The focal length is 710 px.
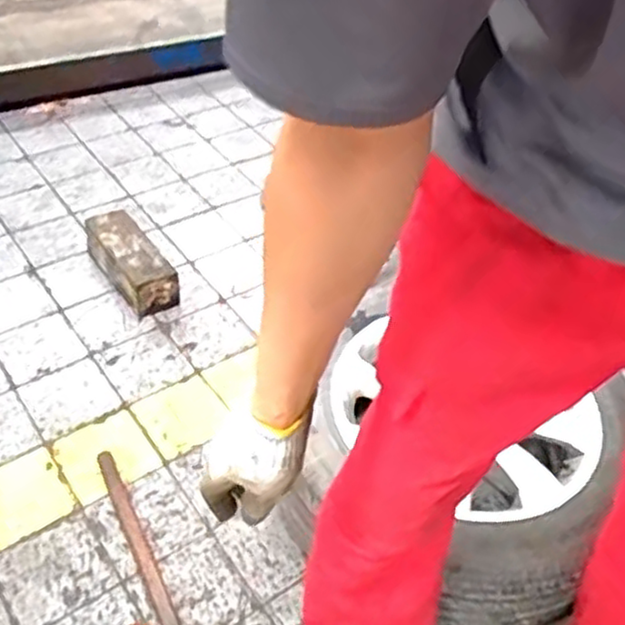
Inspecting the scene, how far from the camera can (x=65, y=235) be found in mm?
1704

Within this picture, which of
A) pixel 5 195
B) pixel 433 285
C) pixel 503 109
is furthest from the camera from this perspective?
pixel 5 195

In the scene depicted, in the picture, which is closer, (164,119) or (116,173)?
(116,173)

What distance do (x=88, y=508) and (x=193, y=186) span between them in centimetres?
93.1

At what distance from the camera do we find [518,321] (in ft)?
1.871

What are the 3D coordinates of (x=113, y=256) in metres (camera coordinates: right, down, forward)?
(-0.431, -0.121, 1.552)

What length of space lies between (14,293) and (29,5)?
122.9 cm

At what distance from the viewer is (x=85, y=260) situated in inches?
64.23

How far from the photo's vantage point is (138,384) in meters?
1.388

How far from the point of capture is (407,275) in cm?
60.3

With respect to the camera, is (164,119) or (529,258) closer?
(529,258)

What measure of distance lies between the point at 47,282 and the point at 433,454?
3.855 feet

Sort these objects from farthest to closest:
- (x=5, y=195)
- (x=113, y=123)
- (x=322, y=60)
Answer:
(x=113, y=123) → (x=5, y=195) → (x=322, y=60)

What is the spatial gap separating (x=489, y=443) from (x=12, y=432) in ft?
3.137

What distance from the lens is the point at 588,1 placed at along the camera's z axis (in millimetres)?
289

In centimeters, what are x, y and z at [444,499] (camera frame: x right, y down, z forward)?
(12.8, 18.0, 68.3)

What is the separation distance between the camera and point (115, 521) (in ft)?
3.871

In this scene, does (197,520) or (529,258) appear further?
(197,520)

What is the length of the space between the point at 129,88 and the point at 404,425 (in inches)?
72.52

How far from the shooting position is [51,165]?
1.898 meters

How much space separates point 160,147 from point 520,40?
5.647ft

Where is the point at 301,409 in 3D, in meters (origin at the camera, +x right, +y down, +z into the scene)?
(-0.009, 0.077, 0.567)

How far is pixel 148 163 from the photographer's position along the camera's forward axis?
193.4 centimetres
